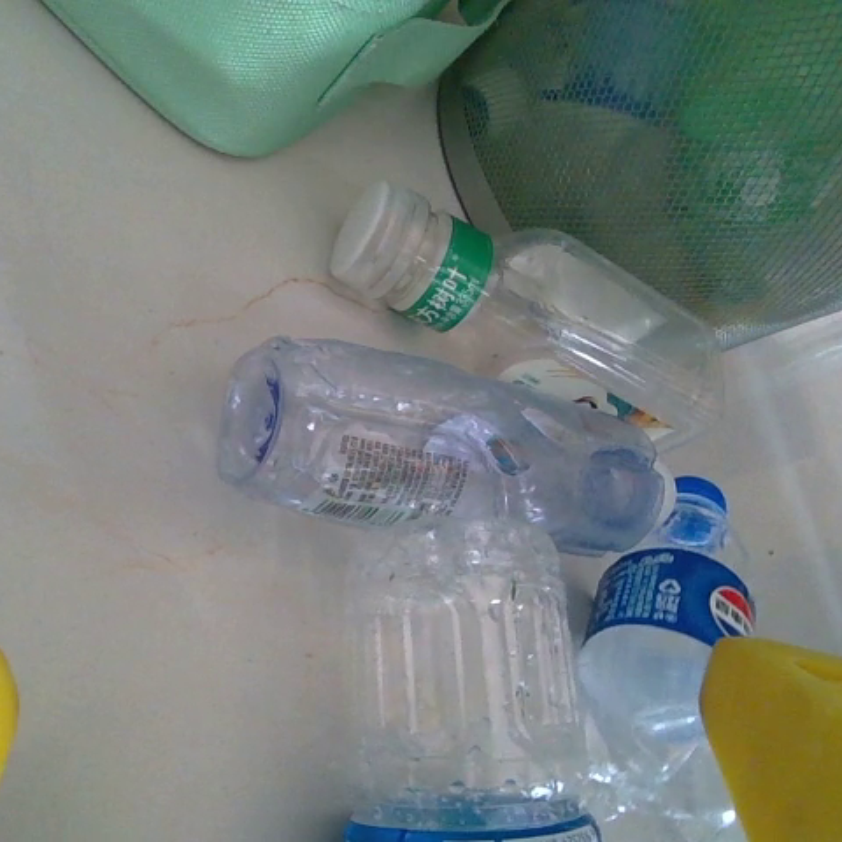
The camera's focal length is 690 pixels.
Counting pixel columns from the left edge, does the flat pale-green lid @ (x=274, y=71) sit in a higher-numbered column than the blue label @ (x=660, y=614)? no
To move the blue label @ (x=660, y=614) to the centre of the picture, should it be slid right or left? left
